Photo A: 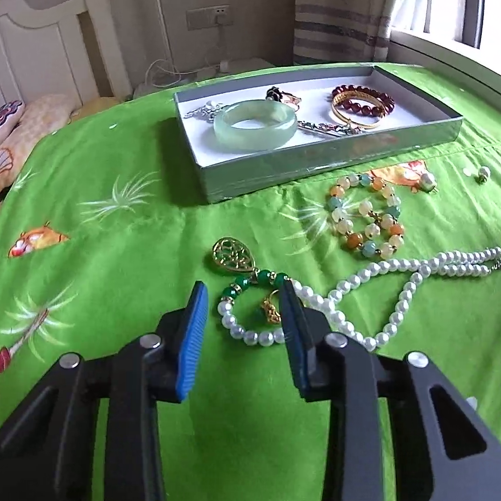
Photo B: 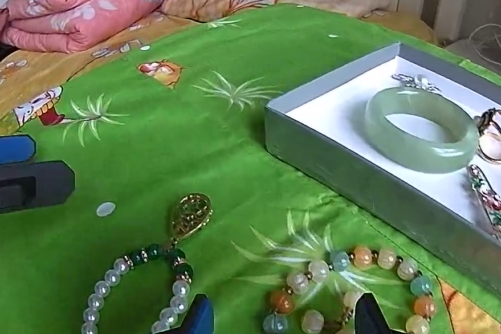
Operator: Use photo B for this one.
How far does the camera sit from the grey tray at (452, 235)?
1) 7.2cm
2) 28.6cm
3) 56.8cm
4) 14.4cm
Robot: 4
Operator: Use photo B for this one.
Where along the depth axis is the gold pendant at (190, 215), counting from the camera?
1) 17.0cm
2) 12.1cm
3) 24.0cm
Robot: 1
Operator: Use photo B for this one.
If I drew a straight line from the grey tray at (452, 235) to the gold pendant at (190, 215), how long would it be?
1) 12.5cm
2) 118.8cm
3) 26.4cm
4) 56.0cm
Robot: 1
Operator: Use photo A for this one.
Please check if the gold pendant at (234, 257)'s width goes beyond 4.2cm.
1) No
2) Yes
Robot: 1
